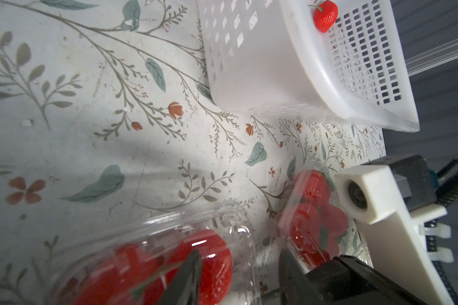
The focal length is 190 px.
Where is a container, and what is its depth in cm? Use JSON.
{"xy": [94, 294], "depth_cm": 7.7}
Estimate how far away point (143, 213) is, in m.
0.117
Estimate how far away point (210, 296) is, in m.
0.101
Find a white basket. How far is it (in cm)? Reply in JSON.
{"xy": [282, 69], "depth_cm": 8.9}
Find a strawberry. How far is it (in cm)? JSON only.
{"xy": [326, 12], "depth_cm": 31.9}
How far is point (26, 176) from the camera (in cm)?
8.7
